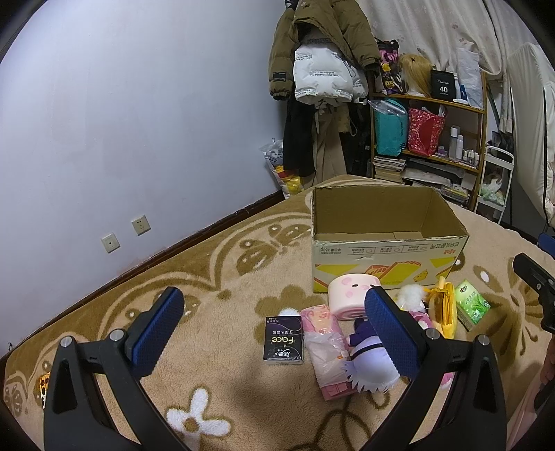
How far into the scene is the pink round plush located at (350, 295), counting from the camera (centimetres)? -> 25.8 cm
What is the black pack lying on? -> The black pack is lying on the brown flower-patterned sheet.
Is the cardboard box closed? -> No, the cardboard box is open at the top.
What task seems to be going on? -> The gripper seems to be picking up items to put them into the cardboard box.
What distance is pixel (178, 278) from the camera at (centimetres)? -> 39.6 cm
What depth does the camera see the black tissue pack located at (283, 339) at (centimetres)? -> 24.1 cm
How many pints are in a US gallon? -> Eight pints
